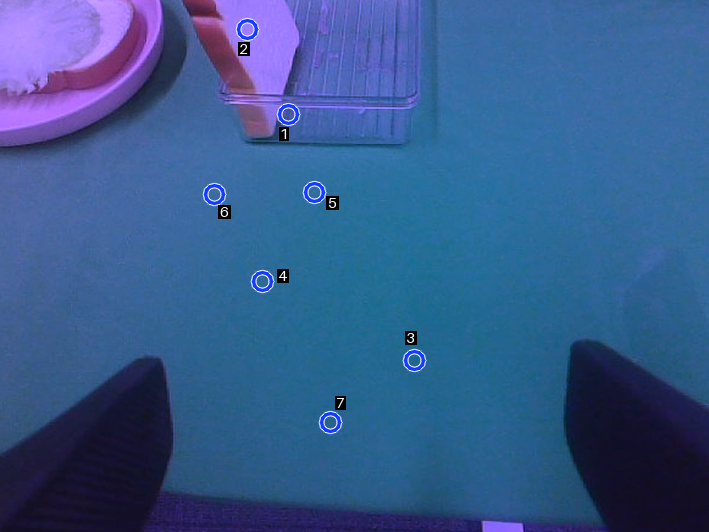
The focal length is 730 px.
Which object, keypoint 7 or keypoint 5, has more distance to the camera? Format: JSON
{"value": "keypoint 5"}

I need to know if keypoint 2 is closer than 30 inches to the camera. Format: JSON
{"value": true}

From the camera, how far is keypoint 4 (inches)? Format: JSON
{"value_in": 16.2}

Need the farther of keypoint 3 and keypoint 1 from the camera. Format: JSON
{"value": "keypoint 1"}

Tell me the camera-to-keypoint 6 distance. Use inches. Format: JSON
{"value_in": 17.8}

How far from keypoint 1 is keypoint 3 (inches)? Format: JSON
{"value_in": 7.2}

